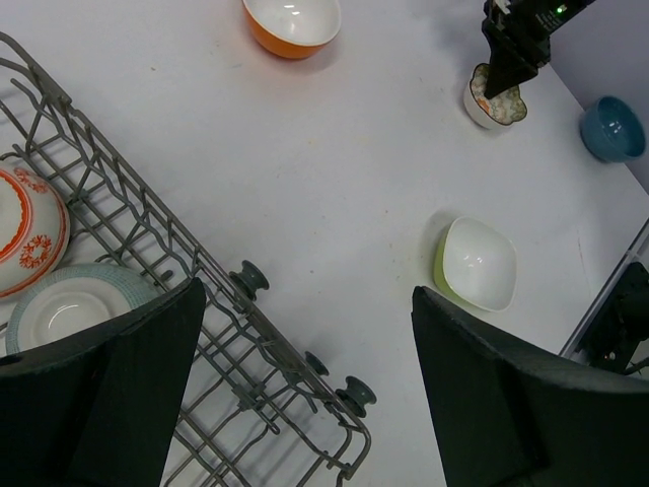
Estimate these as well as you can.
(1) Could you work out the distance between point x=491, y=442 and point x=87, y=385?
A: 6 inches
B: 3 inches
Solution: B: 3 inches
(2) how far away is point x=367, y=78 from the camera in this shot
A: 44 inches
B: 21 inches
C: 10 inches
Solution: B: 21 inches
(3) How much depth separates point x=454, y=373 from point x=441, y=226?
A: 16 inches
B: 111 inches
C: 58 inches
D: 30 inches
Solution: A: 16 inches
